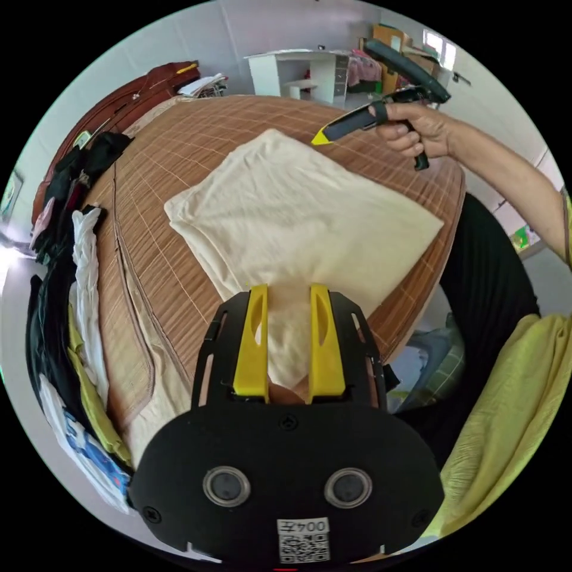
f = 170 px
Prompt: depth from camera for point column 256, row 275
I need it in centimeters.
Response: Its depth is about 27.3 cm.

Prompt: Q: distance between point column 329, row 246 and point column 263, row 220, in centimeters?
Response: The distance is about 14.0 cm.

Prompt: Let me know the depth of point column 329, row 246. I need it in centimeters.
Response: About 26.7 cm from the camera.

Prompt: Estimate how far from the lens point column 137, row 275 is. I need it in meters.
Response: The camera is 0.344 m from point column 137, row 275.

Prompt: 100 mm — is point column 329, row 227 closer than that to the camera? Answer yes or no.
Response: No

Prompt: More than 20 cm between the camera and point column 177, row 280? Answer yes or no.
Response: Yes

